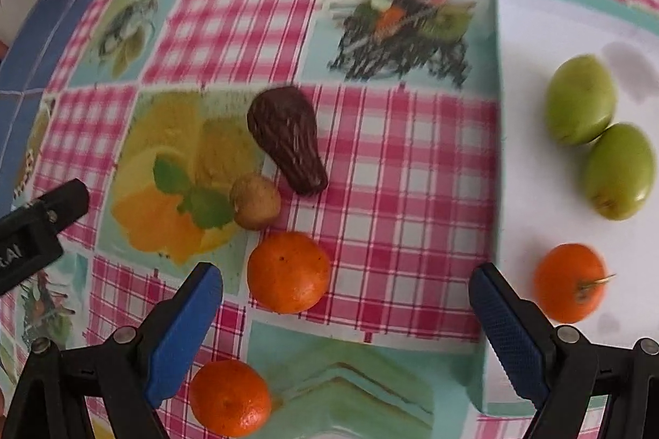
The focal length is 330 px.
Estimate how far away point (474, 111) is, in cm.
15.9
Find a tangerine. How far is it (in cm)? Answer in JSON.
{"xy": [230, 397], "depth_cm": 10.9}
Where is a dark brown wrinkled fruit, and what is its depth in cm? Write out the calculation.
Position in the image: (280, 116)
Edges: (275, 88), (295, 192)
Size in pixels = sqrt((295 - 275)^2 + (192 - 88)^2) = 106 px
Actual size: about 4.9 cm
Distance from the camera = focal length * actual size / size in pixels = 330 * 4.9 / 106 = 15.3 cm
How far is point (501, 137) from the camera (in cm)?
12.7
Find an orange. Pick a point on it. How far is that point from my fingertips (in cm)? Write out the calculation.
Where the fingertips would meet: at (346, 266), depth: about 12.9 cm
Orange: at (286, 268), depth: about 12.3 cm
Ahead = object depth - fingertip depth = 12.3 - 12.9 = -0.6 cm
Right of the fingertips: about -2.3 cm
Down from the fingertips: about -0.1 cm
Straight-line distance = sqrt(ahead^2 + right^2 + down^2) = sqrt((-0.6)^2 + (-2.3)^2 + (-0.1)^2) = 2.4 cm
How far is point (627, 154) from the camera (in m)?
0.105
